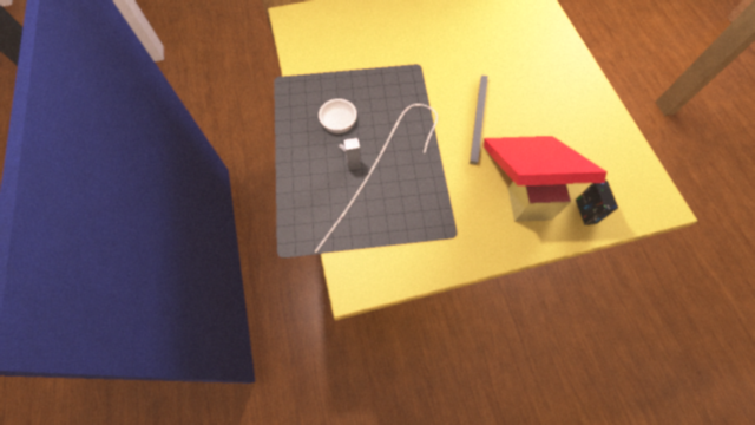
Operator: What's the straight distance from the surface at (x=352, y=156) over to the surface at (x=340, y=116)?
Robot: roughly 15.2 centimeters
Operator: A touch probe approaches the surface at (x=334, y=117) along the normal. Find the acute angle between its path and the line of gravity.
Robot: roughly 1 deg
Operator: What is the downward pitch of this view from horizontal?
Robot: roughly 66 deg
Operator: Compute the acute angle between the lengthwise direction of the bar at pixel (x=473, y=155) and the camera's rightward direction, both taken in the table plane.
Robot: roughly 78 deg
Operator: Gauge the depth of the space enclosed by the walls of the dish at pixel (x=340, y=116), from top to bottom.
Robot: roughly 2.1 centimeters
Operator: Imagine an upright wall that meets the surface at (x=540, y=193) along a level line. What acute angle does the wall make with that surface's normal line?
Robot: roughly 0 deg
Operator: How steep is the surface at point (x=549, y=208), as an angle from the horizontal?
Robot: roughly 89 deg
